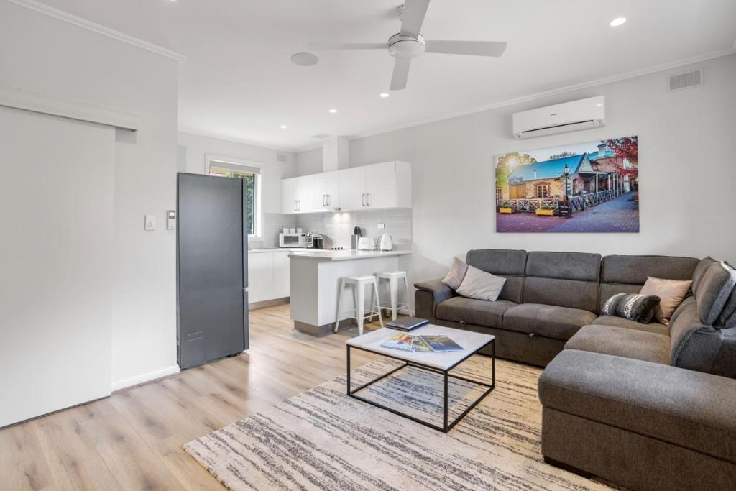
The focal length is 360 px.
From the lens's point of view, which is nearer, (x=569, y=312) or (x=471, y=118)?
(x=569, y=312)

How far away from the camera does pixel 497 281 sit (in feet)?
12.7

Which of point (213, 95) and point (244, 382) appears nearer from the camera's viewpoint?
point (244, 382)

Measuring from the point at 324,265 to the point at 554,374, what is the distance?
2.71 m

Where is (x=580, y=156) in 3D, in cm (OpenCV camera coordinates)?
(216, -91, 371)

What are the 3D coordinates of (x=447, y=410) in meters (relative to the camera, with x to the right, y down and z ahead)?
(0.47, 0.98, 2.16)

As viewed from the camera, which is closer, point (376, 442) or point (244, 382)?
point (376, 442)

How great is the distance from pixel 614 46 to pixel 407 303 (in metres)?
3.53

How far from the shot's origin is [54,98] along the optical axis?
2.40 meters

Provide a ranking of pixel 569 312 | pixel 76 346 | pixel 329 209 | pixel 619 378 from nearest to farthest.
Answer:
pixel 619 378, pixel 76 346, pixel 569 312, pixel 329 209

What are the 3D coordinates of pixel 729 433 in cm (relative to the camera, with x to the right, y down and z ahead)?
(138, 72, 139)

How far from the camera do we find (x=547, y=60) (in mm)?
3170

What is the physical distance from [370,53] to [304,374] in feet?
9.01

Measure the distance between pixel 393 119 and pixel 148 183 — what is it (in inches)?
123

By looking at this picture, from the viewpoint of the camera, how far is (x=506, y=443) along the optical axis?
2029 millimetres

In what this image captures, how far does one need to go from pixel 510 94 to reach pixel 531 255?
5.77 feet

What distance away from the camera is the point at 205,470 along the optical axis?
1832mm

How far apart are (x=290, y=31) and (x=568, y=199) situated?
10.1ft

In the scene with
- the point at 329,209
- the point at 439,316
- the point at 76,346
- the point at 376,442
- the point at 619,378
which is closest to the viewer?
the point at 619,378

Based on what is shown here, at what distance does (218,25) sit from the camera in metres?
2.62

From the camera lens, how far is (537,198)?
13.0ft

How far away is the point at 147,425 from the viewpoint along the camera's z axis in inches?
89.2

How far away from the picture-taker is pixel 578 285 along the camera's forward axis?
3479 mm
